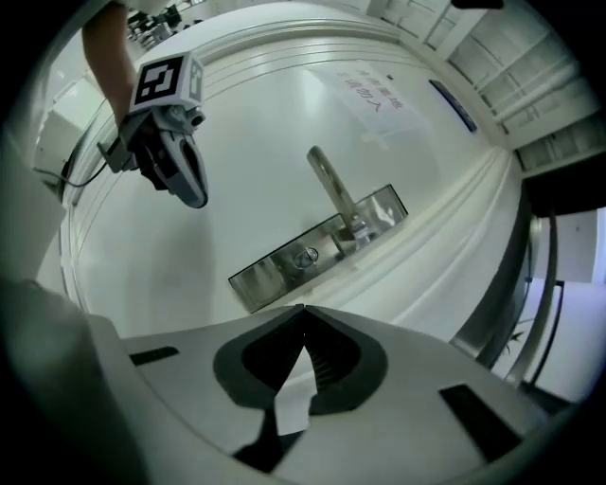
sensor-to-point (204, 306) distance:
0.22 m
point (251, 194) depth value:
0.23 m
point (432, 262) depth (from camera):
0.19 m
